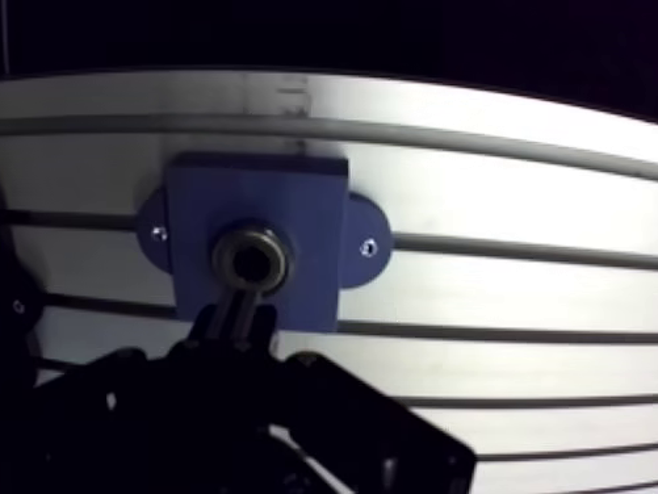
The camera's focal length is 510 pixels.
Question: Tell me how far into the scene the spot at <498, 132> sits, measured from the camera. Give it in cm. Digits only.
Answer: 20.9

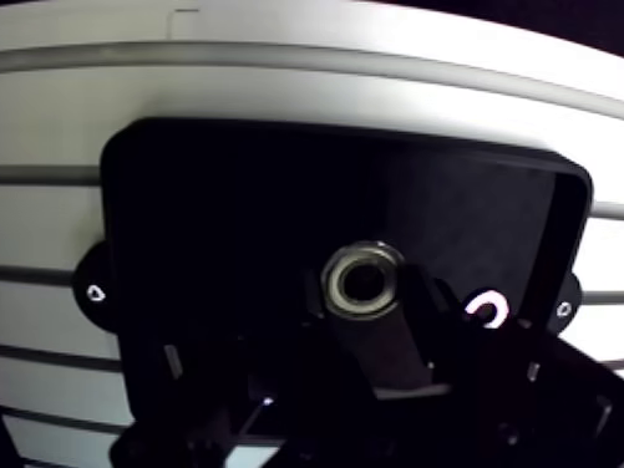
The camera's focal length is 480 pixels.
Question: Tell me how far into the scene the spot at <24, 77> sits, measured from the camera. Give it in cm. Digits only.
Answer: 16.0

